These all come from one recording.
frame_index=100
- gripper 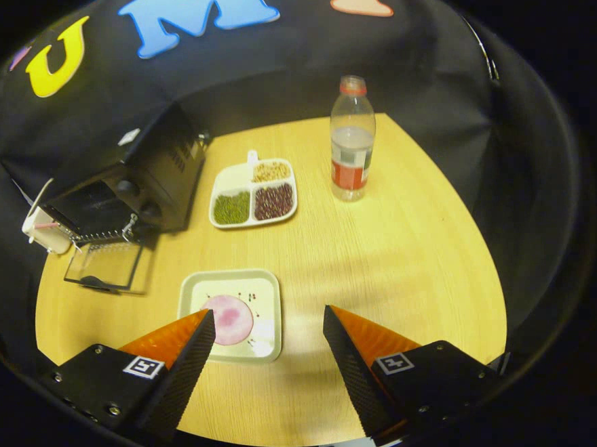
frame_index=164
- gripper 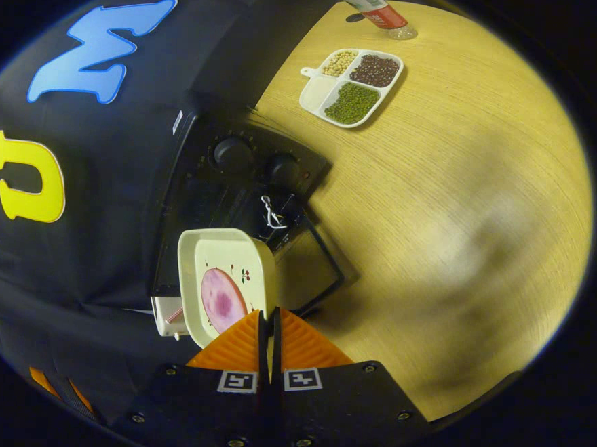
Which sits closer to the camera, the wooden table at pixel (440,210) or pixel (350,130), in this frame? wooden table at pixel (440,210)
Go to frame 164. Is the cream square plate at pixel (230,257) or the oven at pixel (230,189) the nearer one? cream square plate
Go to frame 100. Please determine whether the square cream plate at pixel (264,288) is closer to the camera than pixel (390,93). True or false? True.
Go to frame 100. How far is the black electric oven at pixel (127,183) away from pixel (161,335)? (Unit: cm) 25.3
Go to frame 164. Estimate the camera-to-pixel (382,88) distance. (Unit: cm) 20.5
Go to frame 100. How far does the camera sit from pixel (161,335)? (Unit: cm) 8.7
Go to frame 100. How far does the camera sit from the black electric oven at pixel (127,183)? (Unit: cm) 22.6
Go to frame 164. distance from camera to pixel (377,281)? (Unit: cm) 22.7
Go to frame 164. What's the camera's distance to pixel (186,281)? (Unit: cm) 22.1
